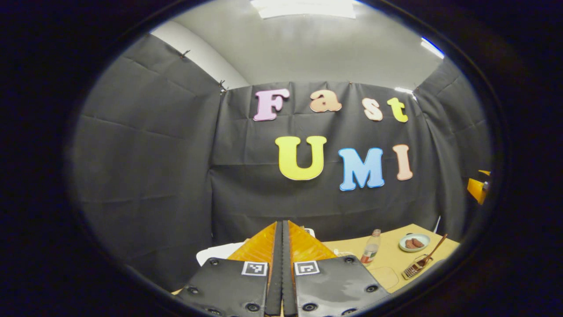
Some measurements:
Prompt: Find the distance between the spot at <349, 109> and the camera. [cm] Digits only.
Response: 97.0

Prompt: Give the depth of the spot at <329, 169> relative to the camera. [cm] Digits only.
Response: 90.7

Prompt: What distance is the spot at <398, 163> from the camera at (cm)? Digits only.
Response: 83.5

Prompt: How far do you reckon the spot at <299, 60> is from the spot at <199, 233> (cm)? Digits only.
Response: 301.8

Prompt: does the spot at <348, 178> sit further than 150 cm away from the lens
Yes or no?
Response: No

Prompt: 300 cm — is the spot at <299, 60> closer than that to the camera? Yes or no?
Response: Yes

